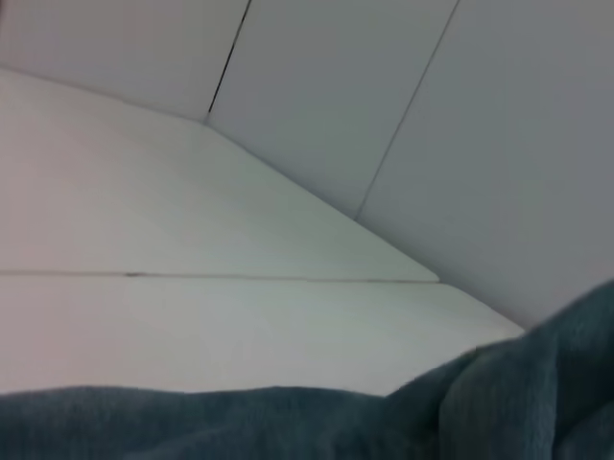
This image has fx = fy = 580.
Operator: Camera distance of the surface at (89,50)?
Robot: I'd estimate 86.2 centimetres.
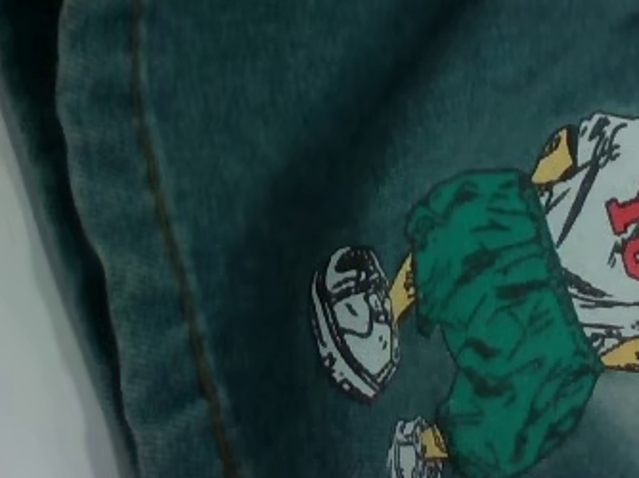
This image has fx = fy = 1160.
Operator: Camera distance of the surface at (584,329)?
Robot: I'd estimate 25.5 centimetres.
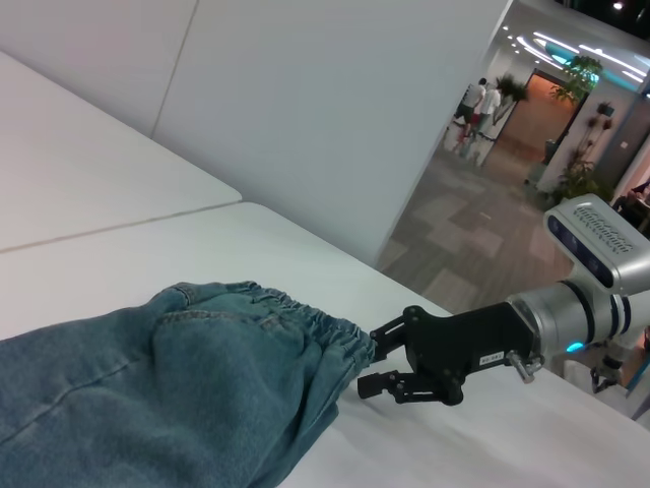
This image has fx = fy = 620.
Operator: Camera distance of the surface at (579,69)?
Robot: I'd estimate 543.2 centimetres.
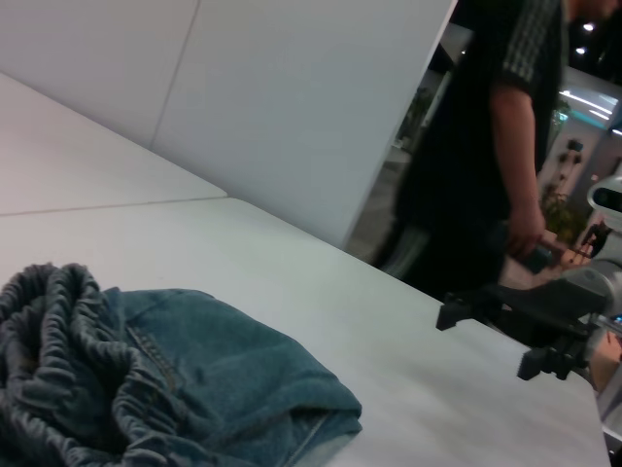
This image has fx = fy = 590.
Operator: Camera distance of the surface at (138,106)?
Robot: I'd estimate 100.9 centimetres.
